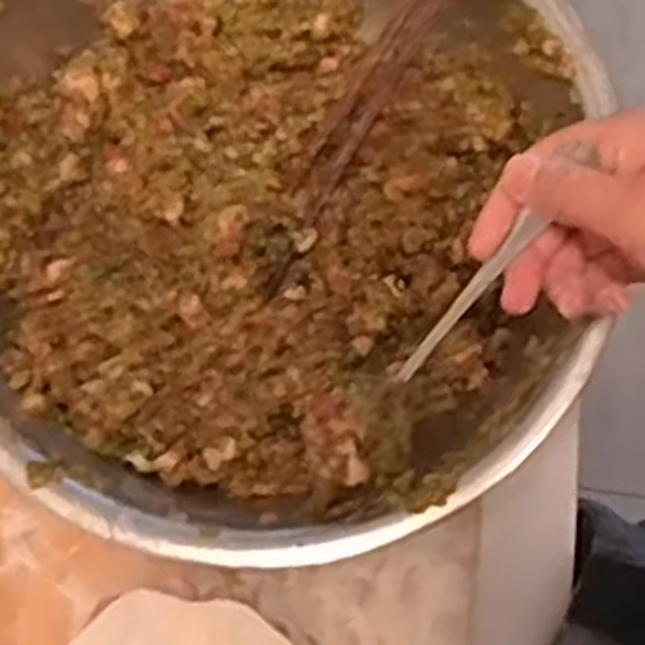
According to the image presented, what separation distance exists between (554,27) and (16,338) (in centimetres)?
26.3

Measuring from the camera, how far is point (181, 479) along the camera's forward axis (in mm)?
467

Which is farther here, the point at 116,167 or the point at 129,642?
the point at 116,167

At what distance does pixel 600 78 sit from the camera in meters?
0.460

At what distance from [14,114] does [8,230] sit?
5.2 centimetres

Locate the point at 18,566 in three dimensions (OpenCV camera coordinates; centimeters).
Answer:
(-13.4, 10.8, 50.8)

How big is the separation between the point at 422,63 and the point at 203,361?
0.175 m

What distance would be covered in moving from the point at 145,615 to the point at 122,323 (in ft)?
0.497

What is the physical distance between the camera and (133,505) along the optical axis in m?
0.446

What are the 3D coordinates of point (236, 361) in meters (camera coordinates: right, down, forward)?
(-0.036, 0.017, 0.482)

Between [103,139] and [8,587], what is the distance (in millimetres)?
203

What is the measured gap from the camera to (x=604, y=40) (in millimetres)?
1324

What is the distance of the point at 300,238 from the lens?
491 millimetres

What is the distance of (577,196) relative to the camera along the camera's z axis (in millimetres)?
389

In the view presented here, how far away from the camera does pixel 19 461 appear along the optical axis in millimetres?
444

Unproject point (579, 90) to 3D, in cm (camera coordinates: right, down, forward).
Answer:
(10.7, -9.7, 46.4)

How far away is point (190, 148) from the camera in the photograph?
1.614 feet

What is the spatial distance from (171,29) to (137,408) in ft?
0.589

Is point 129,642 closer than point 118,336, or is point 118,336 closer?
point 129,642

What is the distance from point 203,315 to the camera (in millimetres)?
487
